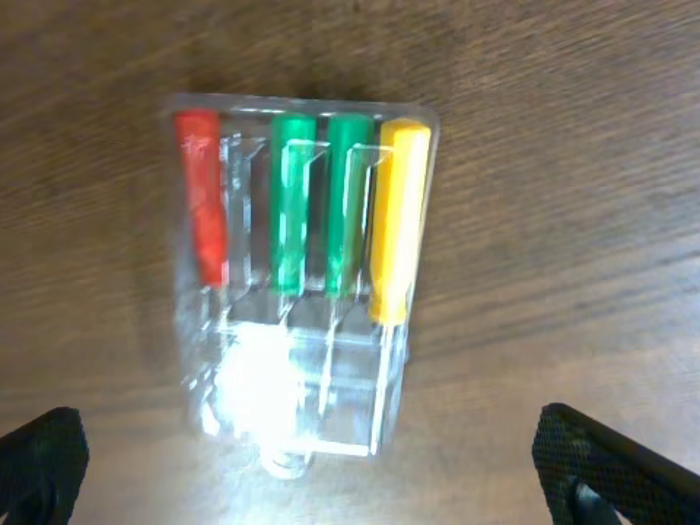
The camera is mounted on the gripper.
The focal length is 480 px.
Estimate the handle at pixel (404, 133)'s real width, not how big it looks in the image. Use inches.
0.5 inches
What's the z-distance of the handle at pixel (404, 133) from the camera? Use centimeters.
11.2 centimeters
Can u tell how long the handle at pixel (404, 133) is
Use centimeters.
5.6 centimeters
